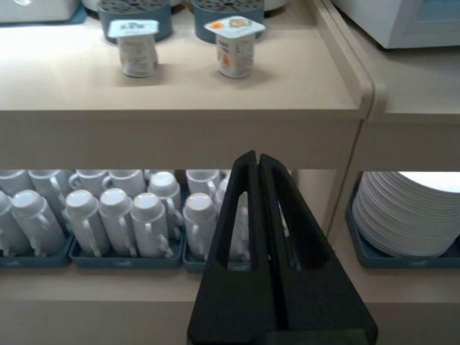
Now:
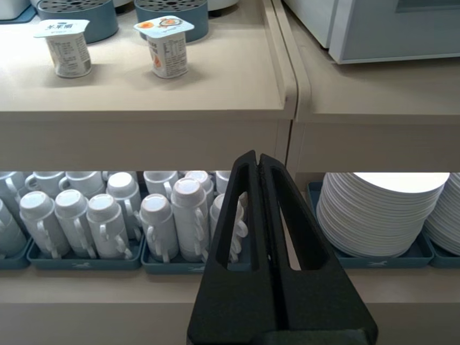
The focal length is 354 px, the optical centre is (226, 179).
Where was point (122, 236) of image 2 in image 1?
[165, 235]
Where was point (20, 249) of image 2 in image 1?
[60, 247]
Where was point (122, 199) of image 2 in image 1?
[165, 198]
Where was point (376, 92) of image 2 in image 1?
[444, 92]
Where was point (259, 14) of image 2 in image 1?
[309, 14]
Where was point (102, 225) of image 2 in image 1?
[147, 224]
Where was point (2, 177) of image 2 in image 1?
[47, 176]
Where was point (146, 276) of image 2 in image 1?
[186, 274]
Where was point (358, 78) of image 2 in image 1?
[423, 78]
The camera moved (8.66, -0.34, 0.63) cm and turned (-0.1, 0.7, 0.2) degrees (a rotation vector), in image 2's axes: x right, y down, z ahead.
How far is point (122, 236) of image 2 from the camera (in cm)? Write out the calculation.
Match in image 1: (165, 235)
Lens distortion: small
Without the rotation = (165, 235) rotated by (0.1, -0.7, -0.2) degrees = (161, 235)
Shift in x = 161 − 122 = 39 px
Pixels from centre = 161 − 226 = -65 px
Depth = (focal length × move right − pixels from centre × move ahead) / shift = (354 × 8.66 − (-65) × 0.63) / 39 = (3065.64 − (-40.95)) / 39 = 3106.59 / 39 = 79.7 cm
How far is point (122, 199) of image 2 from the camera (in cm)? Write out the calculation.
Match in image 1: (165, 198)
Lens distortion: small
Without the rotation = (165, 198) rotated by (0.1, -0.7, -0.2) degrees = (161, 198)
Shift in x = 161 − 122 = 39 px
Pixels from centre = 161 − 226 = -65 px
Depth = (focal length × move right − pixels from centre × move ahead) / shift = (354 × 8.66 − (-65) × 0.63) / 39 = (3065.64 − (-40.95)) / 39 = 3106.59 / 39 = 79.7 cm
